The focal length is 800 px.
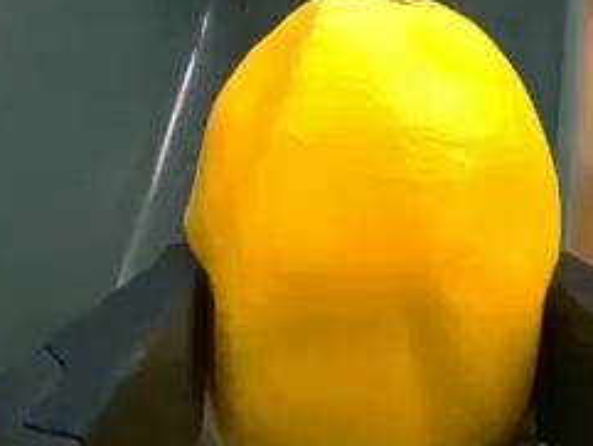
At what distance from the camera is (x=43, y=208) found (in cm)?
20.1

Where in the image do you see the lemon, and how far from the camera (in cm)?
(377, 252), 8.5 cm

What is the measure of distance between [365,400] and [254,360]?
0.013 metres

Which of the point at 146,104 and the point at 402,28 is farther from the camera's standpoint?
the point at 146,104

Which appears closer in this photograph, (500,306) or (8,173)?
(500,306)

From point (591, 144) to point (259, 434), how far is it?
12.1 cm

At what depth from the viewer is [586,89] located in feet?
0.619

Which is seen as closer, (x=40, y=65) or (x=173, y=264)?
(x=173, y=264)

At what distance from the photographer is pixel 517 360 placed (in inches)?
3.62

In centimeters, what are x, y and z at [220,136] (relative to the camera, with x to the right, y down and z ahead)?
(-0.9, -1.1, 9.7)

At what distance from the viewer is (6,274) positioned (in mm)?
191

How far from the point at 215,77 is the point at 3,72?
6.4 cm

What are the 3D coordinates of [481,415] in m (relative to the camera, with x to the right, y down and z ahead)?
(0.020, 0.021, 0.091)

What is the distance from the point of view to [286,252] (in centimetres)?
8.7

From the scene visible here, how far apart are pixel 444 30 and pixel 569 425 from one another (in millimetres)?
46

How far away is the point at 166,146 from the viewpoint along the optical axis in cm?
23.4

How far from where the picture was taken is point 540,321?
0.308ft

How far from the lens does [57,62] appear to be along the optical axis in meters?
0.210

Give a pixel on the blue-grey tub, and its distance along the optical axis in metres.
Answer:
[45,67], 0.207 metres
